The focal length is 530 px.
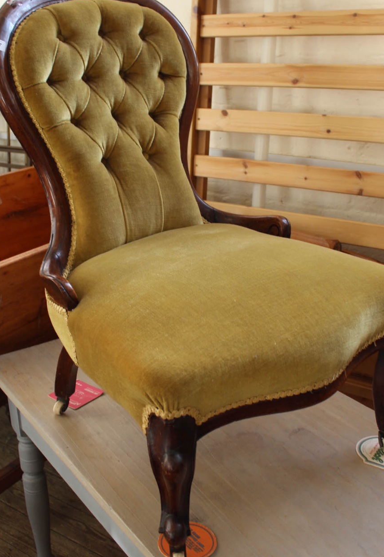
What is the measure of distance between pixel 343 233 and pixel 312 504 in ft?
2.95

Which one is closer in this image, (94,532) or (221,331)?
(221,331)

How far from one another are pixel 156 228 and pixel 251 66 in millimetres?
811

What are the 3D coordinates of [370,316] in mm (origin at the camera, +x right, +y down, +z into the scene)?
(260, 55, 764)

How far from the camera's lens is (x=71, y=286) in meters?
0.78

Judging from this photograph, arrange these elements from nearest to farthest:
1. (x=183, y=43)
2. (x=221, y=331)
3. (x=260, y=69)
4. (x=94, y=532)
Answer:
(x=221, y=331), (x=183, y=43), (x=94, y=532), (x=260, y=69)

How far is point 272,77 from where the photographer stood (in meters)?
1.55

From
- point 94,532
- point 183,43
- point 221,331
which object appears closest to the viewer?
point 221,331

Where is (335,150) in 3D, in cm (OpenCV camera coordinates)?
(45, -41, 165)

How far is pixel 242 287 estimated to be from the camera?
0.73 meters

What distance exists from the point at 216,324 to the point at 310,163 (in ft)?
3.89

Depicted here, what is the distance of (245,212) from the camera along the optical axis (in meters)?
1.72

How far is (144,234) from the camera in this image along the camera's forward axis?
1.01 metres

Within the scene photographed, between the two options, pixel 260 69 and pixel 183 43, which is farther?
pixel 260 69

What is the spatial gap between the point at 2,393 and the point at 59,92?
752mm

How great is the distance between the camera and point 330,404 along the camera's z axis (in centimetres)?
106

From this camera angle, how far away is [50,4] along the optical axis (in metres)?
0.92

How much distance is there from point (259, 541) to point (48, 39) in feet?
2.80

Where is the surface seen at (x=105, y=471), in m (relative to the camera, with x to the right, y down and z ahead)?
(-0.14, 0.32, 0.87)

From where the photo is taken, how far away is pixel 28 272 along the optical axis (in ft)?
3.94

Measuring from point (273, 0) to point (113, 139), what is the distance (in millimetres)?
914

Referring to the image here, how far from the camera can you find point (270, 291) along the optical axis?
72 cm

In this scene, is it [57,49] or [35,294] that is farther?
[35,294]
